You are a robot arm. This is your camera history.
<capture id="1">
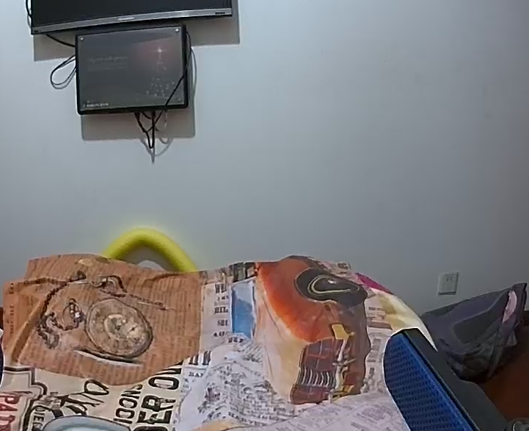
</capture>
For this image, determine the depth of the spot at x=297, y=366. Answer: Approx. 0.67 m
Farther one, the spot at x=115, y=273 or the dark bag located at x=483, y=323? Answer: The dark bag located at x=483, y=323
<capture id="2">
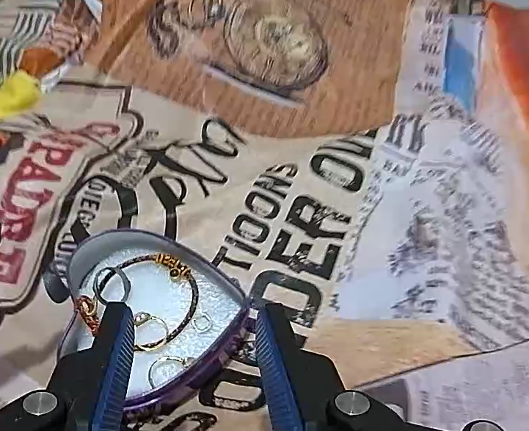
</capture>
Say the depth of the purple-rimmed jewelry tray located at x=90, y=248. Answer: Approx. 0.24 m
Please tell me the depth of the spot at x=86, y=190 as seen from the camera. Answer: Approx. 0.29 m
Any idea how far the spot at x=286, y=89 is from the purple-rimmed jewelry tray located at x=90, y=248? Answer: Approx. 0.32 m
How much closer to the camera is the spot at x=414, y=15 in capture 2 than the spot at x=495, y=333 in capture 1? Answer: 0.85 m
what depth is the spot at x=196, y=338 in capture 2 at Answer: Approx. 0.22 m
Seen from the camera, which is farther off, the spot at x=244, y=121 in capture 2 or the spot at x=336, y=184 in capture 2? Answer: The spot at x=244, y=121 in capture 2
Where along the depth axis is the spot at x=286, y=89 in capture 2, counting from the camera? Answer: Approx. 0.49 m
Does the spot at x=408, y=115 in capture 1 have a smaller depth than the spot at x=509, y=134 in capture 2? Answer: No
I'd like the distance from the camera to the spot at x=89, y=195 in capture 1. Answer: Approx. 1.59 m
